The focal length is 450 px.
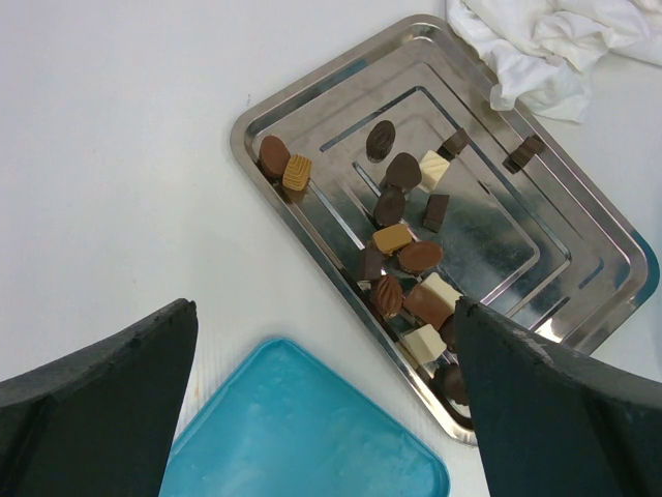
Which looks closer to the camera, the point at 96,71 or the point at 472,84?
the point at 96,71

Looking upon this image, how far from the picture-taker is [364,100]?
1.400 feet

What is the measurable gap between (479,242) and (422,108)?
141 mm

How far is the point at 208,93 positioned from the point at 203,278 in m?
0.173

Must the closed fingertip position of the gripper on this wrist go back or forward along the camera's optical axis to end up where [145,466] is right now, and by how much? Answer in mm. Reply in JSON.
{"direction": "back", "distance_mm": 44}

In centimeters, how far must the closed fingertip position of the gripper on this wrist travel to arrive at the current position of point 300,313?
22.2

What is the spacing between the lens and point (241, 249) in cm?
37.7

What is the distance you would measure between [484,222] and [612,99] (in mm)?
206

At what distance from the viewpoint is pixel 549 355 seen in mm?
93

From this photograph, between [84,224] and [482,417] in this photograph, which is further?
[84,224]

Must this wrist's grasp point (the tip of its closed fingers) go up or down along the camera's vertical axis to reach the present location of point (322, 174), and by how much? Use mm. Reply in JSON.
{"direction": "up", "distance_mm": 85}

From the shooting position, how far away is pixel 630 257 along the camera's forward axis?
41.1cm

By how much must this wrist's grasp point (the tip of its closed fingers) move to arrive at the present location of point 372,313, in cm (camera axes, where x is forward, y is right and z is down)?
(21.9, 3.7, 3.4)

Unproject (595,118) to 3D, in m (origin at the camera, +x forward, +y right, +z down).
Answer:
(0.451, 0.268, -0.132)

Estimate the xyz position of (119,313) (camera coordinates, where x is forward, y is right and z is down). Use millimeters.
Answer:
(353, -168, 51)

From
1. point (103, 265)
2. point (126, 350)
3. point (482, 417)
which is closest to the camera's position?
point (126, 350)

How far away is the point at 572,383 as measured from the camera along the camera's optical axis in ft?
0.255

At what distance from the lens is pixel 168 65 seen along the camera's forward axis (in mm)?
415

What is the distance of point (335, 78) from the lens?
16.79 inches

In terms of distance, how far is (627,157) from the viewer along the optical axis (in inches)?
17.42

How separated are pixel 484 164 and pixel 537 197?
5.8cm

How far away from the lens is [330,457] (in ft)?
1.112

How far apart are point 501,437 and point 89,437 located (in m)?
0.090

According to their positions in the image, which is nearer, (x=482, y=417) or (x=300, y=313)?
(x=482, y=417)

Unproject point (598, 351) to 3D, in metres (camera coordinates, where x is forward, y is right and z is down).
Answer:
(0.387, 0.233, 0.090)

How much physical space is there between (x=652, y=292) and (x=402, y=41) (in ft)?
1.087

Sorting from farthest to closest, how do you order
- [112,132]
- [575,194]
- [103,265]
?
[575,194] > [112,132] > [103,265]
